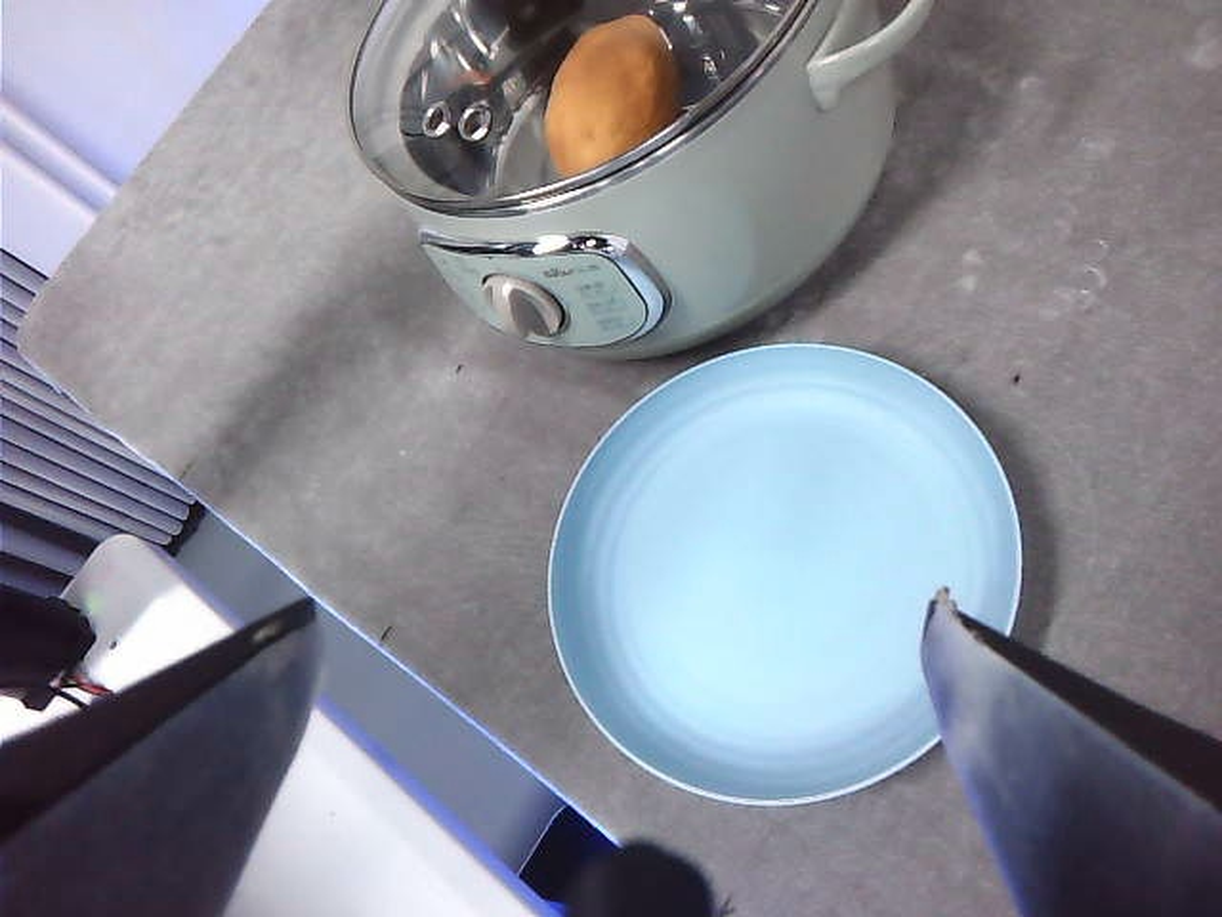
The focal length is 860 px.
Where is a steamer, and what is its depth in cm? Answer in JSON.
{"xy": [726, 249], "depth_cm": 36.9}
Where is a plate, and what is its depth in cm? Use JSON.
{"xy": [785, 480], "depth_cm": 39.2}
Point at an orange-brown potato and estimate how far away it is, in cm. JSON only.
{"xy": [613, 88], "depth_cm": 40.4}
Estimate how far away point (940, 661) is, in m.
0.13
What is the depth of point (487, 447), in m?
0.48
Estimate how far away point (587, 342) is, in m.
0.41
